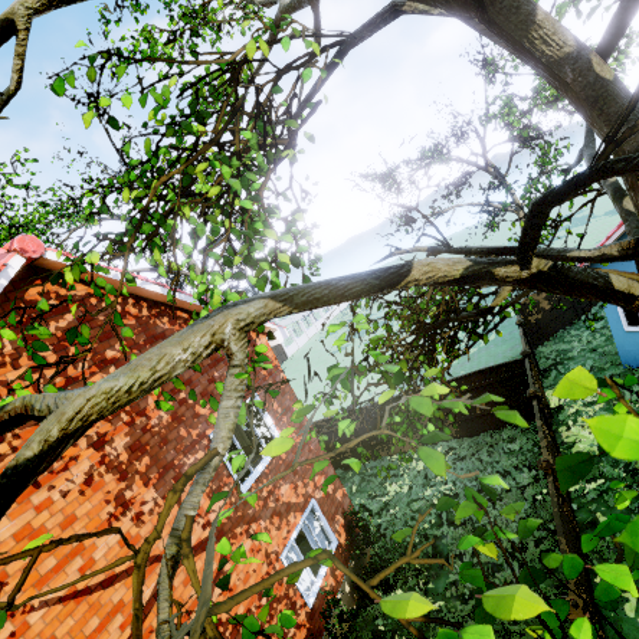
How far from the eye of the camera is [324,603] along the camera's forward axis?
9795mm

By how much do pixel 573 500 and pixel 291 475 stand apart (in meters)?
7.01

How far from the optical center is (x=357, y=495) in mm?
15548

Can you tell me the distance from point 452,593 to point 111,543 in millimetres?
7472

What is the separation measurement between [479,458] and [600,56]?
12578mm

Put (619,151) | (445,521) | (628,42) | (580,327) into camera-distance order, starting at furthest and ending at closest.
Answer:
(580,327), (445,521), (628,42), (619,151)

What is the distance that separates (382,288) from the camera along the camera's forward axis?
3.27 metres

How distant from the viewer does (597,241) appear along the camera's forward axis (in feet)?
116

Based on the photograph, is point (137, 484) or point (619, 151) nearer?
point (619, 151)

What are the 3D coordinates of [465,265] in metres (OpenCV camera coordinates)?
(1.14, -0.40, 3.57)

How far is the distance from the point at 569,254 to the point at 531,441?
10718 mm

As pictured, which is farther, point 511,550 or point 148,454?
point 511,550

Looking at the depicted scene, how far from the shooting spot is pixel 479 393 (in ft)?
50.0

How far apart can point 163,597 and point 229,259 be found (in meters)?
2.67

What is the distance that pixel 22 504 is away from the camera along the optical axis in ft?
18.7

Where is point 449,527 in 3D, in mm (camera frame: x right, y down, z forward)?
(3559, 5701, 11877)

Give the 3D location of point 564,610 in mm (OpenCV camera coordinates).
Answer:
(805, 959, 1385)

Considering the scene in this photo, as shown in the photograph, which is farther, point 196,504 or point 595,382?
point 196,504

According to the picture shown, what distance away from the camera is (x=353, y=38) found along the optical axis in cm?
477

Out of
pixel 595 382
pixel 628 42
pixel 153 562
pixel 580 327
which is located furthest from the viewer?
pixel 580 327

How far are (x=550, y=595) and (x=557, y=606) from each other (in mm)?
9384

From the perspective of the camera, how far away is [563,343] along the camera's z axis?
65.1 ft

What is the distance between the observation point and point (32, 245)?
22.6 feet
